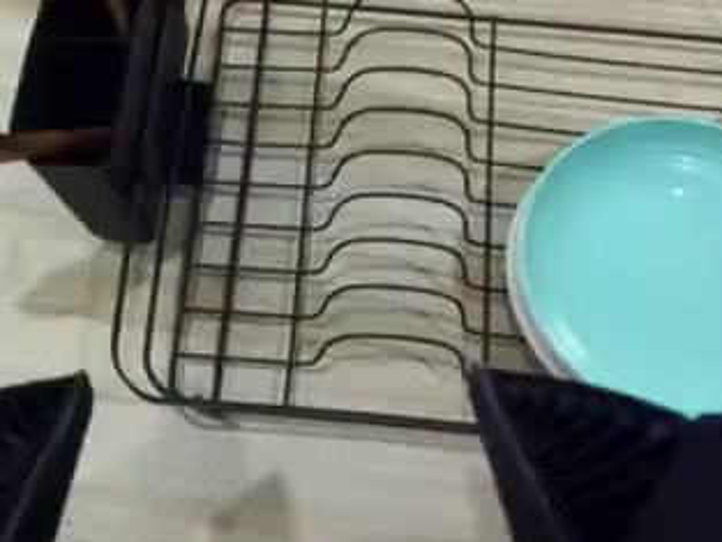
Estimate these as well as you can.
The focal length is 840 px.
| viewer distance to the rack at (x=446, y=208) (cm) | 53.0 |
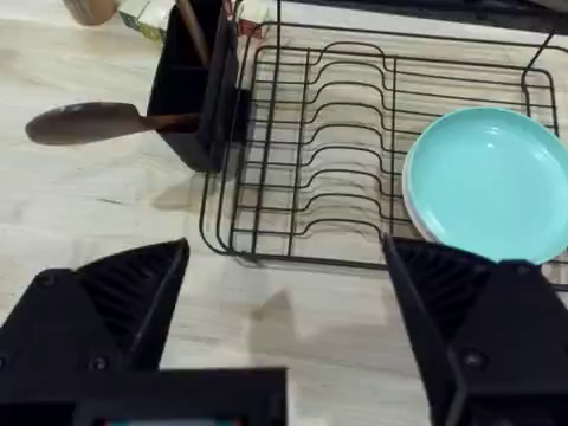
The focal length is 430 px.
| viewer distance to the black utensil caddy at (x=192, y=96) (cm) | 46.6 |
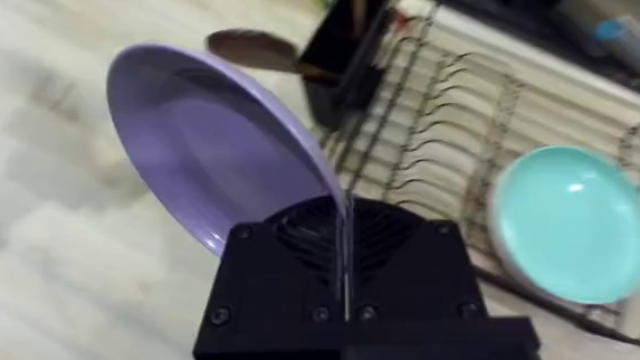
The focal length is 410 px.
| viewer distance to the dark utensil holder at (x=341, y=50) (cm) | 47.1 |
